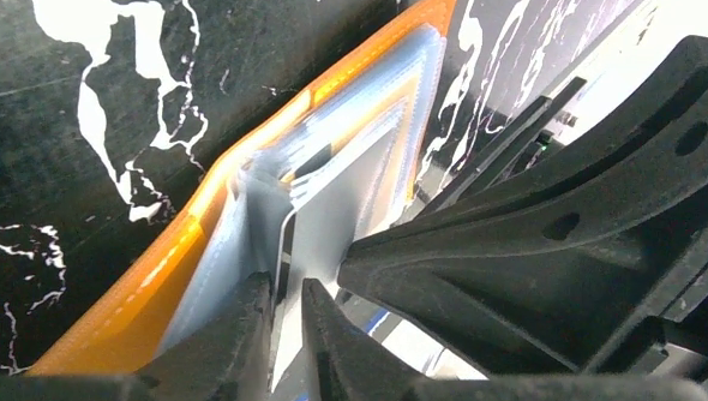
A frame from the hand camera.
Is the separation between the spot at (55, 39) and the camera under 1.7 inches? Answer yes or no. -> no
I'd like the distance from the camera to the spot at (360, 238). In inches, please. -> 7.1 inches
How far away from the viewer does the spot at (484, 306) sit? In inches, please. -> 6.3 inches
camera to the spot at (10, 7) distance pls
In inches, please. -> 2.5 inches
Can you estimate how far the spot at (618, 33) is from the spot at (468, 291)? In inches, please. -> 16.8 inches
